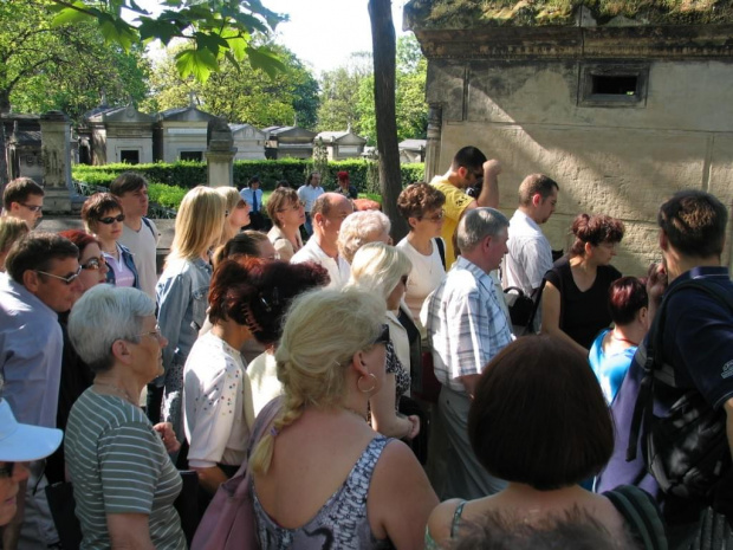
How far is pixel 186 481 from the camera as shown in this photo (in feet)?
8.68

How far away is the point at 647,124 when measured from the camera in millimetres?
6078

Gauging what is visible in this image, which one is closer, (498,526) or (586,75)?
(498,526)

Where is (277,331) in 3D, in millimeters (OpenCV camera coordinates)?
(-362, 230, 3074)

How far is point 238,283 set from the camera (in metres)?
3.18

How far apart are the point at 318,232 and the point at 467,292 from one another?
168cm

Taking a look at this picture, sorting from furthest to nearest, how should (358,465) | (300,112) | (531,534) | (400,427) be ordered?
(300,112) > (400,427) > (358,465) > (531,534)

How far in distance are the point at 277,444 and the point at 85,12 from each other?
113 inches

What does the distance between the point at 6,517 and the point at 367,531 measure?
98 cm

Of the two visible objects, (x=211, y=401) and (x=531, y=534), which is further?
(x=211, y=401)

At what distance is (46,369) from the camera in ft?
11.0

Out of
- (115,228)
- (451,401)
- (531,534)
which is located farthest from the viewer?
(115,228)

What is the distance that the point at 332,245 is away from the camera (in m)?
5.28

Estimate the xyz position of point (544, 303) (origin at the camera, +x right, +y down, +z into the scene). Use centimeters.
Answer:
(110, 18, 470)

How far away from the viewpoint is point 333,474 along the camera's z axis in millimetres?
2123

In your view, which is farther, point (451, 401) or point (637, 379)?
point (451, 401)

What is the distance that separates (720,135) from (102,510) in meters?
5.33

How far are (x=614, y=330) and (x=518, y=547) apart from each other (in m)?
2.98

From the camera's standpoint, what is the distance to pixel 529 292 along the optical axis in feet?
17.2

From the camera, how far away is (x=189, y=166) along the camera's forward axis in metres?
30.7

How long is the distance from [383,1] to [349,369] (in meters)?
7.01

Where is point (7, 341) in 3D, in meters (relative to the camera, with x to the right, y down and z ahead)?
(-1.57, 0.29, 3.32)

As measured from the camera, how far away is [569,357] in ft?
6.31
